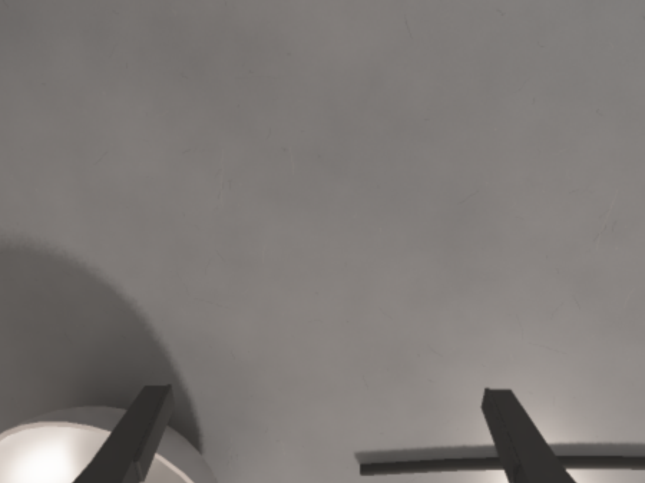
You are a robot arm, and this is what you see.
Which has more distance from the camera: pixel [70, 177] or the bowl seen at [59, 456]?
the bowl seen at [59, 456]
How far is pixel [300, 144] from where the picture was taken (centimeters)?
21.7 cm
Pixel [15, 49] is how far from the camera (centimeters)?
22.4 cm
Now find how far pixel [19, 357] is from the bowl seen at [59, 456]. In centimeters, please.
6.7 cm
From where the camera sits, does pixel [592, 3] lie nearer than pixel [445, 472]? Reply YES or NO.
YES
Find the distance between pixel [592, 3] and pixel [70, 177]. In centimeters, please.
23.2 cm
